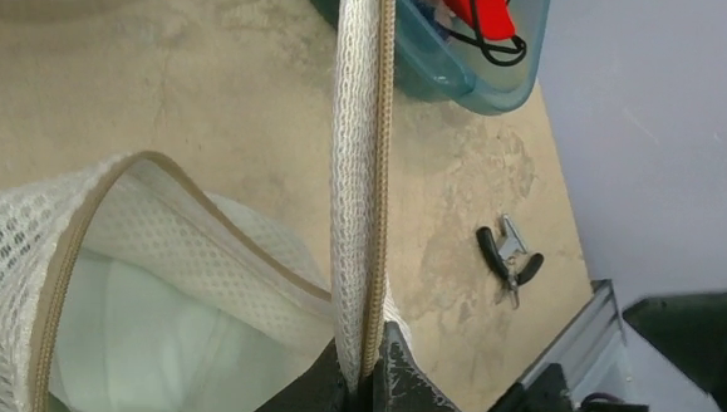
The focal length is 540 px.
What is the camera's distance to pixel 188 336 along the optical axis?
28.0cm

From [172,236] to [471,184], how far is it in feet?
1.088

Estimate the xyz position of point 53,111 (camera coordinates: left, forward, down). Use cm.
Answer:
(15.1, 27.6, -4.6)

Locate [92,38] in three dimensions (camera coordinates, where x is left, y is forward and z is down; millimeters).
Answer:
(141, 296, -87)

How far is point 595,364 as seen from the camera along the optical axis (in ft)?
2.113

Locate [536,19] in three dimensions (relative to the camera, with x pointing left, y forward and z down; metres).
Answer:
(-0.160, 0.498, -0.171)

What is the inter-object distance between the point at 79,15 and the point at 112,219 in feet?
0.389

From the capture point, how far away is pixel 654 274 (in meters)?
0.659

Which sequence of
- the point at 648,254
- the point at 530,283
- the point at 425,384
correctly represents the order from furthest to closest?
the point at 648,254 > the point at 530,283 > the point at 425,384

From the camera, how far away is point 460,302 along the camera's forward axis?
1.572 feet

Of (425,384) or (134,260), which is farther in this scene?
(134,260)

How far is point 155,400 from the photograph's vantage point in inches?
10.56

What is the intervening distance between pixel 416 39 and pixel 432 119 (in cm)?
13.2

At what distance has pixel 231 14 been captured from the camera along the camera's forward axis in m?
0.361

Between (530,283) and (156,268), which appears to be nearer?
(156,268)

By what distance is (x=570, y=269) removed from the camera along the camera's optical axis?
0.647 metres

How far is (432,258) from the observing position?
0.463m

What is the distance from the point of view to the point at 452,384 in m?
0.454

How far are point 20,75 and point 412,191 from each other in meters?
0.283

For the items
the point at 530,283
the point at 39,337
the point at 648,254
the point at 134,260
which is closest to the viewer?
the point at 39,337

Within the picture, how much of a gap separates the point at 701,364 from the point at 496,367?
29.9 centimetres

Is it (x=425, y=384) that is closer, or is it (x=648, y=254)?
(x=425, y=384)

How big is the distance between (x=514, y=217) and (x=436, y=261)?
0.484 feet
